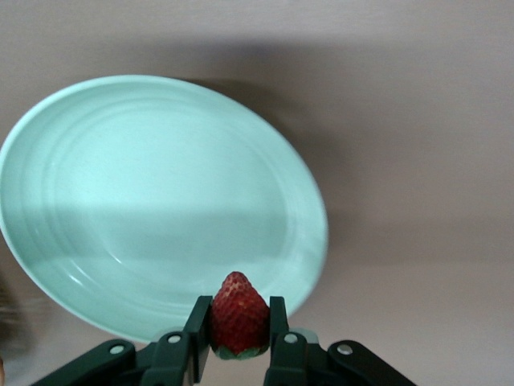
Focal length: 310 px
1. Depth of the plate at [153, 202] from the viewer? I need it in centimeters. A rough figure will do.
21 centimeters
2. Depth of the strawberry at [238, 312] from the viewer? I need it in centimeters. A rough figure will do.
14 centimeters
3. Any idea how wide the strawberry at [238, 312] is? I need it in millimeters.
28 millimeters
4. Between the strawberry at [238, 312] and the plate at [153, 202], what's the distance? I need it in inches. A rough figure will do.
4 inches
